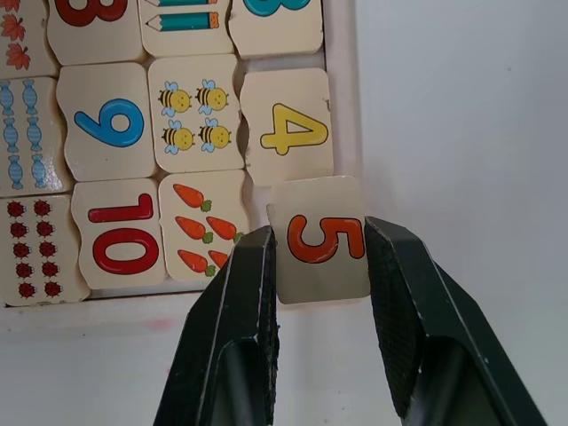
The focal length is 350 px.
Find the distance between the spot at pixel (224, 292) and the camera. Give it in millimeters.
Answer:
69mm
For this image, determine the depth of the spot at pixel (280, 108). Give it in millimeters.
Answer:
107mm
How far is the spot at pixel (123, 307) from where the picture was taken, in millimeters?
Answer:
119mm
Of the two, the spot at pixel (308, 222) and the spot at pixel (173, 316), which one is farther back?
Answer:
the spot at pixel (173, 316)
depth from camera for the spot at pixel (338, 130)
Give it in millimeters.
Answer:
110mm
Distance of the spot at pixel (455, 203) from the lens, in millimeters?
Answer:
116mm
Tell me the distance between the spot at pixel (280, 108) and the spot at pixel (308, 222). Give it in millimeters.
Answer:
38mm
